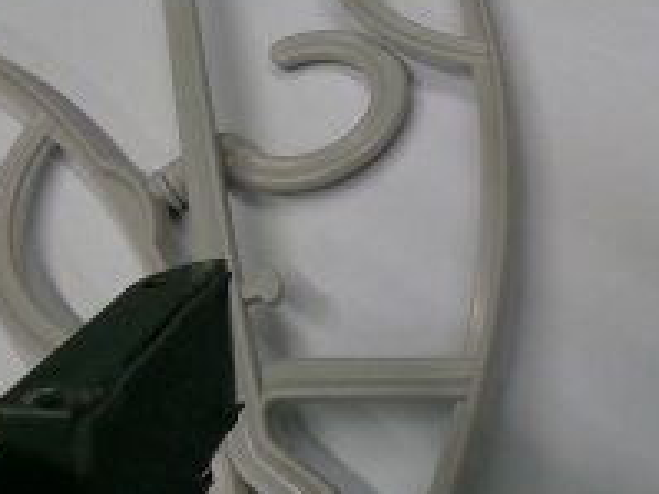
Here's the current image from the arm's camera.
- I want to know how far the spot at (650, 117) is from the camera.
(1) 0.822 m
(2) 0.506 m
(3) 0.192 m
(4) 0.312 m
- (3)
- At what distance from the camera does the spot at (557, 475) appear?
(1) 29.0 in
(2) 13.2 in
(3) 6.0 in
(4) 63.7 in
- (3)
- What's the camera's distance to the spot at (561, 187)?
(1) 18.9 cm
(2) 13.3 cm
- (1)
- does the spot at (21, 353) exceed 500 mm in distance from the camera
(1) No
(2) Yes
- (1)
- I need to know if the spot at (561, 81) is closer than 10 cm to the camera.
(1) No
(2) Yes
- (1)
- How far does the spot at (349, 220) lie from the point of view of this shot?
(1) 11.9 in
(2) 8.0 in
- (2)
